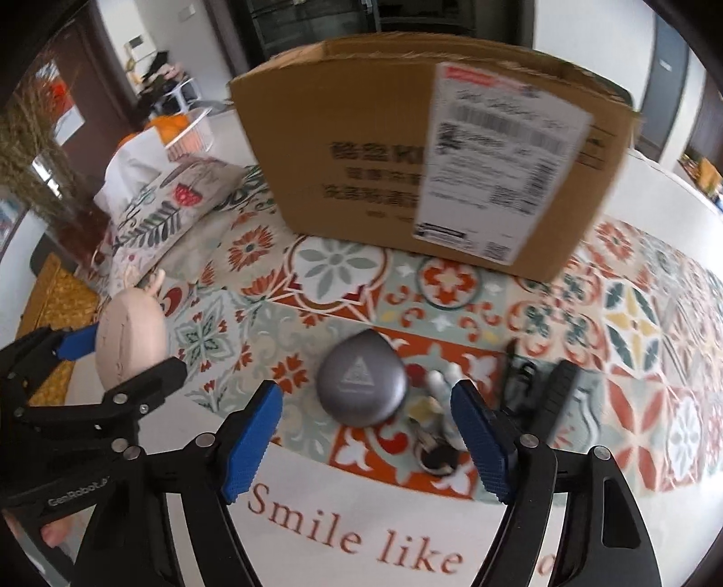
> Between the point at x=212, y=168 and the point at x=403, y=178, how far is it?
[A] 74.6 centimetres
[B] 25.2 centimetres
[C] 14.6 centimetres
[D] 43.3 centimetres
[B]
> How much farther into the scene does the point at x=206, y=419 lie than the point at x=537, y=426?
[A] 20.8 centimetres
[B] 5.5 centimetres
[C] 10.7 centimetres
[B]
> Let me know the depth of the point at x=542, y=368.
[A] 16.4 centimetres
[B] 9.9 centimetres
[A]
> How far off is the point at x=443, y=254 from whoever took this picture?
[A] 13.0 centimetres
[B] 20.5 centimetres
[B]
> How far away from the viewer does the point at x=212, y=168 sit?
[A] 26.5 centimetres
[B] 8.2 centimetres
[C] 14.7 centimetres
[A]
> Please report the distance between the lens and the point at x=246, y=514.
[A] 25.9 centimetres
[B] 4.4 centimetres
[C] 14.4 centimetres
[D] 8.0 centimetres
[C]
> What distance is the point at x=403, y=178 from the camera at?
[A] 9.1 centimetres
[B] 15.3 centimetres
[B]
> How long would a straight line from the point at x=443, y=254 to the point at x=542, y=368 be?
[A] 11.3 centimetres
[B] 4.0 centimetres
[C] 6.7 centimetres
[A]
